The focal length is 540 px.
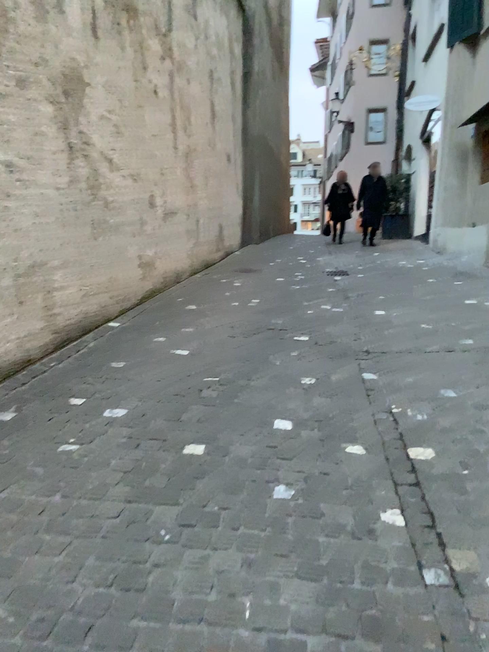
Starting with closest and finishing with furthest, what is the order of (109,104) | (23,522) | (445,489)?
(23,522) < (445,489) < (109,104)

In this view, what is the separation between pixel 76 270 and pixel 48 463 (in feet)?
6.43

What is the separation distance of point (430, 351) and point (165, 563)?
2.81m

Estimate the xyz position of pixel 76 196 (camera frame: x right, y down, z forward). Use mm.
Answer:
(-1219, -896, 3934)

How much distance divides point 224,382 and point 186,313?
173 cm

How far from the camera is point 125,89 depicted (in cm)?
476

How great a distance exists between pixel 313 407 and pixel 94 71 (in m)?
3.14

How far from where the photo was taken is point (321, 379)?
3408 mm

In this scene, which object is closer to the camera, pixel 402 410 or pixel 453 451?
pixel 453 451

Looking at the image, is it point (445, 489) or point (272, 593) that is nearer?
point (272, 593)

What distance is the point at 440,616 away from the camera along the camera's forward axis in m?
1.54

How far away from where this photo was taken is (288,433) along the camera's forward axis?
2668 millimetres

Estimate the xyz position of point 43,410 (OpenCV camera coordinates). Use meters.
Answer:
(-1.06, 0.48, 2.86)

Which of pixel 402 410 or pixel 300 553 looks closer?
pixel 300 553

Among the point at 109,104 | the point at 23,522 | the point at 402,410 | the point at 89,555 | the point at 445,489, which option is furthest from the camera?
the point at 109,104

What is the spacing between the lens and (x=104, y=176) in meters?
4.38

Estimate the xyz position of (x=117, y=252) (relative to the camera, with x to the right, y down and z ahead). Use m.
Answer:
(-1.10, -0.58, 4.68)

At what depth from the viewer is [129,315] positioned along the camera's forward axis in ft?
15.9

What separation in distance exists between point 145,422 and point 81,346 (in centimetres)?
143

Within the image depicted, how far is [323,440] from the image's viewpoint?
260 centimetres

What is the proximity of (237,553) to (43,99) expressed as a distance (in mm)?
3051

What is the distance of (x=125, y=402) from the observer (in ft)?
9.77

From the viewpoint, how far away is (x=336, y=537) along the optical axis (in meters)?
1.87
